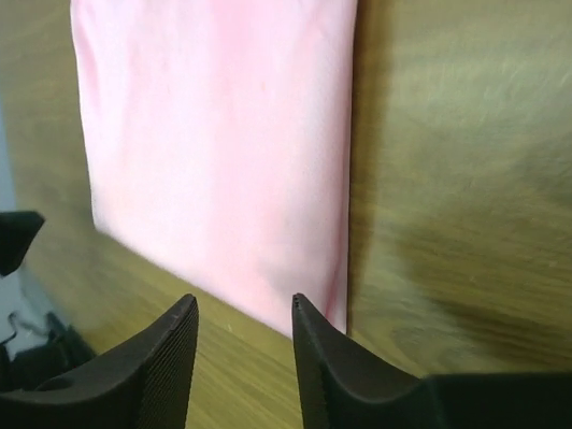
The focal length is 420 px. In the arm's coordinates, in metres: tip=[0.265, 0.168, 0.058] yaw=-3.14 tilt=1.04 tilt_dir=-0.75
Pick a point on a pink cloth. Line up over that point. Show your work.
Pink cloth: pixel (215, 88)
Spot straight below the gripper: (324, 278)
Offset right in the picture ~ -0.070 m
Offset up in the picture ~ 0.081 m
Picture right, in the arm's axes = (cos(yaw), sin(yaw)) = (cos(-3.14), sin(-3.14)) = (-1.000, -0.002)
Picture up, in the arm's axes = (-sin(yaw), cos(yaw)) = (0.002, -1.000)
Move = offset right * picture right + offset up * picture up = -0.070 * (-1.000, -0.002) + 0.081 * (0.002, -1.000) = (0.070, -0.081) m
Target = tip + move = (0.265, 0.168) + (0.070, -0.081) = (0.335, 0.087) m
Distance to move = sqrt(0.070**2 + (-0.081)**2) = 0.107 m
Lined up before moving (within 0.02 m)? 0.107 >= 0.02, so no
